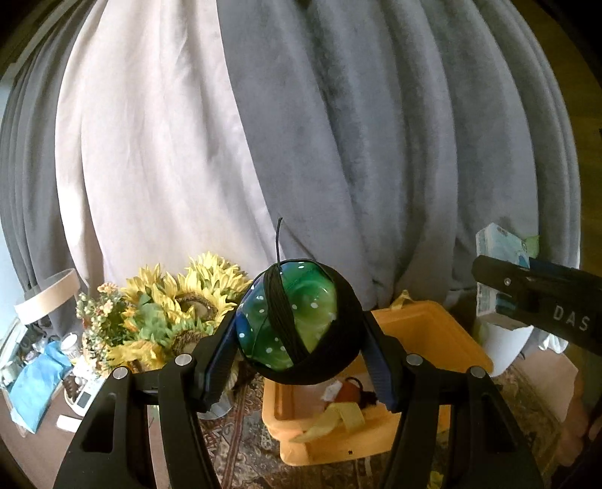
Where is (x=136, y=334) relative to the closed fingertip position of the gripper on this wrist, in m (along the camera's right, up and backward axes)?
(-0.172, -0.050, -0.061)

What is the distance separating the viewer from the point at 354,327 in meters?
0.091

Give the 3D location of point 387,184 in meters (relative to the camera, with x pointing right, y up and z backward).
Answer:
(0.141, 0.114, -0.340)

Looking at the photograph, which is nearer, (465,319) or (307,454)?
(307,454)

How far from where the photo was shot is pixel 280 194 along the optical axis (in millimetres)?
374

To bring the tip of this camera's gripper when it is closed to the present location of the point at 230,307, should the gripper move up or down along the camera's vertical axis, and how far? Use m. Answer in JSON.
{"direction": "down", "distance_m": 0.030}

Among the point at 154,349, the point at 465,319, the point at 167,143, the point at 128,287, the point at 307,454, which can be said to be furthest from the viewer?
the point at 465,319

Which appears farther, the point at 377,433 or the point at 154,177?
the point at 154,177

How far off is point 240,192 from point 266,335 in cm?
33.5

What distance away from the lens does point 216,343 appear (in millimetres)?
83

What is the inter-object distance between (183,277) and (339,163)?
0.272 metres

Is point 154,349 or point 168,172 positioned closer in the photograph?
point 154,349

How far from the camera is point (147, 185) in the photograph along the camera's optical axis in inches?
12.91

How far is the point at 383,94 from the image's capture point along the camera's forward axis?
0.302 meters

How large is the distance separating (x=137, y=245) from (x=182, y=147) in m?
0.195

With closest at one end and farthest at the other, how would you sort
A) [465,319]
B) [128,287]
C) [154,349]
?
[154,349]
[128,287]
[465,319]

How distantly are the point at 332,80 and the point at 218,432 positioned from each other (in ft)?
1.950

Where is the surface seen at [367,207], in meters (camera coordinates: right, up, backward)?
(0.107, 0.076, -0.346)

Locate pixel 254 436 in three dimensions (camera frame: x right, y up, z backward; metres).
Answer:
(-0.072, -0.294, -0.288)

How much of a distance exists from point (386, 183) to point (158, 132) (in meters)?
0.391

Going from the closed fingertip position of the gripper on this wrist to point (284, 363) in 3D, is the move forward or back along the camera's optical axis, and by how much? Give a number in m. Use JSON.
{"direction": "back", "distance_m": 0.048}

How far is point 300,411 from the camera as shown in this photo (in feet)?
1.052

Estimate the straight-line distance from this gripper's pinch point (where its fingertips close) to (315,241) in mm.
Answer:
251

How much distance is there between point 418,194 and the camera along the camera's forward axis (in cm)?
33.0

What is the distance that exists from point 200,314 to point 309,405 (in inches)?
9.26

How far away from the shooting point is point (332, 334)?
8.3 cm

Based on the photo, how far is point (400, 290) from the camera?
40.3cm
